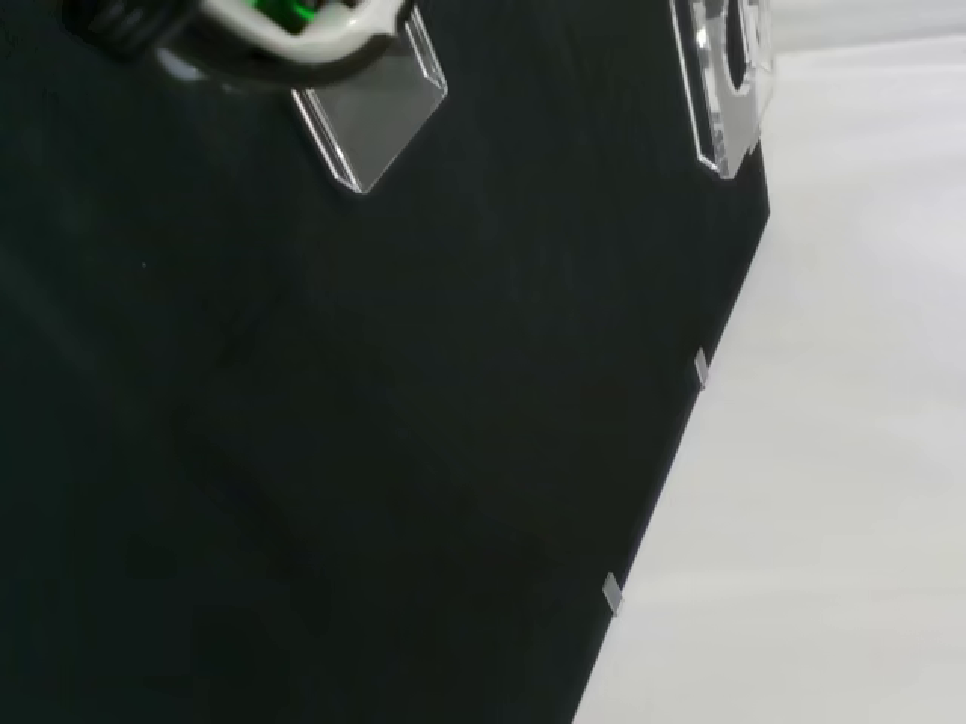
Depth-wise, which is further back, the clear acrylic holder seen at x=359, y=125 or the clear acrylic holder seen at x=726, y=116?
The clear acrylic holder seen at x=359, y=125.
